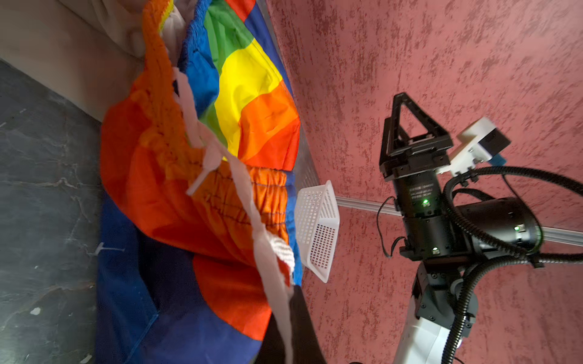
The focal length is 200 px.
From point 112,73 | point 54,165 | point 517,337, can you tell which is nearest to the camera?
point 54,165

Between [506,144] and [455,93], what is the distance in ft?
0.93

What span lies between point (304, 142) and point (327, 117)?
11.4 cm

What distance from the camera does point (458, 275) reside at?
0.813ft

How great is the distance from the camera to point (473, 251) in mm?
255

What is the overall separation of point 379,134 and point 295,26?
371 mm

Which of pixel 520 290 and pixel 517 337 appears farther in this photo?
pixel 520 290

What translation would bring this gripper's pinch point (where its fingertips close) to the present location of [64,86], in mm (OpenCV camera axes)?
(-201, -130, 89)

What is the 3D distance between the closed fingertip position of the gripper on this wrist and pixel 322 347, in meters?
0.88

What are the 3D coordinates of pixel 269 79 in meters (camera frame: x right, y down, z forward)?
(-0.030, -0.146, 0.315)

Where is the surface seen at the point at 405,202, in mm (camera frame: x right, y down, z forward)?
(161, 28, 284)

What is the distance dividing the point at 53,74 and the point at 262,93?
222 mm

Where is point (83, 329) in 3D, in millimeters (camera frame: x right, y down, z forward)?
(-216, 146, 214)

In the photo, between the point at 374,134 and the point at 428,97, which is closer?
the point at 428,97

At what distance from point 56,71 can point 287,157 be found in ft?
0.92

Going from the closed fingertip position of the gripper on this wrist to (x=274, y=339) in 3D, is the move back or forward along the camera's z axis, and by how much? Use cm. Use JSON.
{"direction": "back", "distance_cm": 3.0}

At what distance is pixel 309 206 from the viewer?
67.3 cm

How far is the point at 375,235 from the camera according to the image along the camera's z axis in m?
0.93

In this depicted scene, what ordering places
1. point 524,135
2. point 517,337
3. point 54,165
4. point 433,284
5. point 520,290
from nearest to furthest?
point 54,165
point 433,284
point 524,135
point 517,337
point 520,290

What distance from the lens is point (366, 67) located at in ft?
1.62

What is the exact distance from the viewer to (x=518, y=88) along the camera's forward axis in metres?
0.42

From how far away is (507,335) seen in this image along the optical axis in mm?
654

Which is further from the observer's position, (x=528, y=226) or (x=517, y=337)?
(x=517, y=337)

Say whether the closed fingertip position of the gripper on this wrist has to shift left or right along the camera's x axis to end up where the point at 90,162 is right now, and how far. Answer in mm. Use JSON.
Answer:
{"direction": "left", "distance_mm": 199}

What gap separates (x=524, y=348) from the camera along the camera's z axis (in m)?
0.63

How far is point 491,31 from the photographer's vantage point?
14.55 inches

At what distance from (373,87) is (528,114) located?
0.34m
